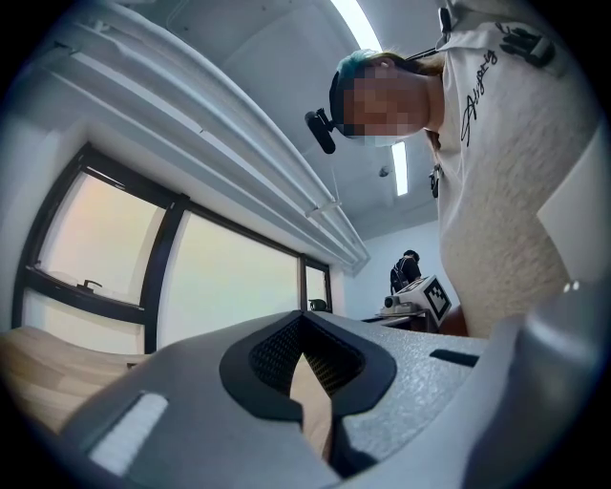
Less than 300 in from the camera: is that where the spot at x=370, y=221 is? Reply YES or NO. YES
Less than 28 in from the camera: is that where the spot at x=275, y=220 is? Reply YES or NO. NO
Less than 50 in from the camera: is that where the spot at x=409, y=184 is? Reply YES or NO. NO
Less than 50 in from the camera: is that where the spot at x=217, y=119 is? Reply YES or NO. YES
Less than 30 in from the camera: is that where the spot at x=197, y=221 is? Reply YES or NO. NO
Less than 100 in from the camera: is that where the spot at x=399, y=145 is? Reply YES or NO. YES
